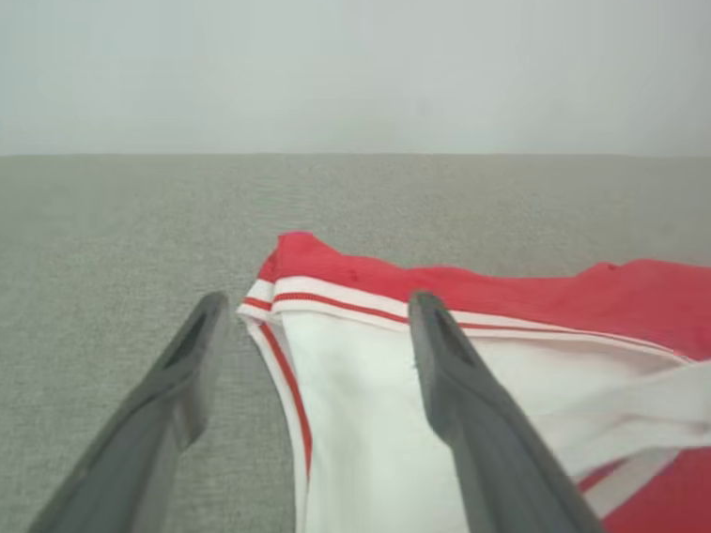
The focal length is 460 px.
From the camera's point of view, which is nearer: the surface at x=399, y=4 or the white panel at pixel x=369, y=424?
The white panel at pixel x=369, y=424
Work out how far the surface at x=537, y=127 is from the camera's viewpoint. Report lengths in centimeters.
~60.5 cm
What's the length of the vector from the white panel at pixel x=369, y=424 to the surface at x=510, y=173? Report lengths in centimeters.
~29.7 cm
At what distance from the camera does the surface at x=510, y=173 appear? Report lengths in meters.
~0.400 m
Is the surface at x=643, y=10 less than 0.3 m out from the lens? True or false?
False
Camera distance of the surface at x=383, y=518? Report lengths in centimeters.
~14.6 cm
